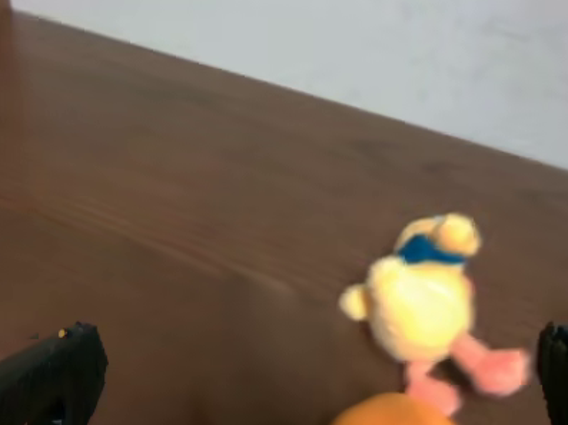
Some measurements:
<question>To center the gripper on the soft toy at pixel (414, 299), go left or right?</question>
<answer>right</answer>
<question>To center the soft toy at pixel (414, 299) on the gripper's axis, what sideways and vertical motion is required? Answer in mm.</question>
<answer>58 millimeters to the right, 108 millimeters down</answer>
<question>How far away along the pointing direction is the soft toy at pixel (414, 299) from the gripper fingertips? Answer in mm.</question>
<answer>145 millimeters</answer>
